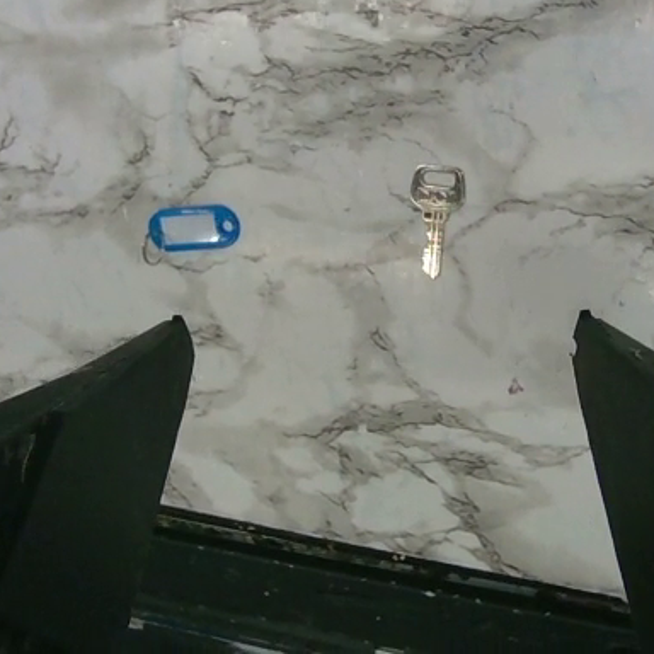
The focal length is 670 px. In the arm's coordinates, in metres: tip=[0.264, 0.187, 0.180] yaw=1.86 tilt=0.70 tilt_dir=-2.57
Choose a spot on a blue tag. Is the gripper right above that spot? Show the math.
Blue tag: pixel (177, 227)
Spot straight below the gripper: (476, 219)
Offset right in the picture ~ -0.152 m
Offset up in the picture ~ -0.008 m
Picture right, in the arm's axes = (cos(yaw), sin(yaw)) = (cos(1.86), sin(1.86)) = (-0.285, 0.958)
Picture up, in the arm's axes = (-sin(yaw), cos(yaw)) = (-0.958, -0.285)
Move = offset right * picture right + offset up * picture up = -0.152 * (-0.285, 0.958) + (-0.008) * (-0.958, -0.285) = (0.051, -0.143) m
New position = tip + move = (0.264, 0.187) + (0.051, -0.143) = (0.315, 0.044) m
Distance to move = sqrt(0.051**2 + (-0.143)**2) = 0.152 m
Lined up (within 0.02 m)? 0.152 >= 0.02, so no
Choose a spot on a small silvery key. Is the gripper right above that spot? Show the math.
Small silvery key: pixel (435, 184)
Spot straight below the gripper: (476, 219)
Offset right in the picture ~ -0.019 m
Offset up in the picture ~ 0.015 m
Picture right, in the arm's axes = (cos(yaw), sin(yaw)) = (cos(1.86), sin(1.86)) = (-0.285, 0.958)
Picture up, in the arm's axes = (-sin(yaw), cos(yaw)) = (-0.958, -0.285)
Move = offset right * picture right + offset up * picture up = -0.019 * (-0.285, 0.958) + 0.015 * (-0.958, -0.285) = (-0.009, -0.022) m
New position = tip + move = (0.264, 0.187) + (-0.009, -0.022) = (0.255, 0.165) m
Distance to move = sqrt((-0.009)**2 + (-0.022)**2) = 0.024 m
Lined up (within 0.02 m)? 0.024 >= 0.02, so no
